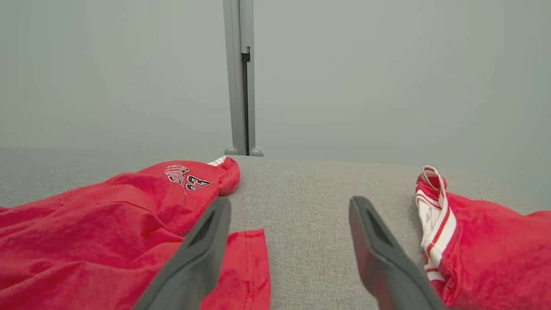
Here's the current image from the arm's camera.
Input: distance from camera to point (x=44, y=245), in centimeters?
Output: 22.0 cm
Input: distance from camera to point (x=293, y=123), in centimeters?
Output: 80.8 cm
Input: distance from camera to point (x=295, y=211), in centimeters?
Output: 33.0 cm
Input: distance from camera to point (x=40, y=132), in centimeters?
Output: 88.7 cm
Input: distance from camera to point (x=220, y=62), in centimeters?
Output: 77.0 cm
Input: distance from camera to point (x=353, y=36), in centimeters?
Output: 72.0 cm
